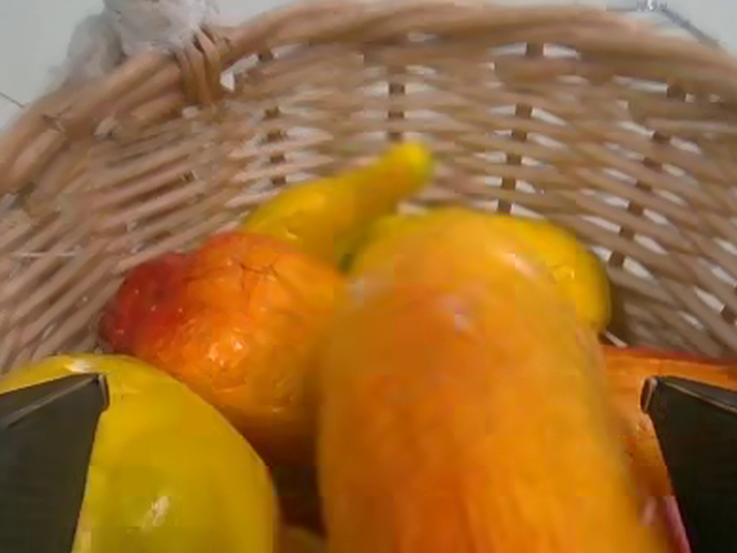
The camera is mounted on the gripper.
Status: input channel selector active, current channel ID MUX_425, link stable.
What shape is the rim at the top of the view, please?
The rim is curved, like an arc.

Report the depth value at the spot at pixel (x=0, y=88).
From the viewpoint of this photo, the spot at pixel (x=0, y=88) is 36.5 centimeters away.

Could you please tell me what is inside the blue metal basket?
The basket is tan and woven, not blue metal.

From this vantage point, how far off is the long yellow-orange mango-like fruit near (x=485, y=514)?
Looking through the camera, the long yellow-orange mango-like fruit near (x=485, y=514) is about 8.4 centimeters away.

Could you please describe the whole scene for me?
Several shiny, fruit-like objects in yellow, orange and red are piled in a woven container with a pale surface behind it. Two dark gripper fingers reach in from the lower left and lower right. A long yellow-orange item is in the foreground, between the fingers.

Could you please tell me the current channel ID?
MUX_425

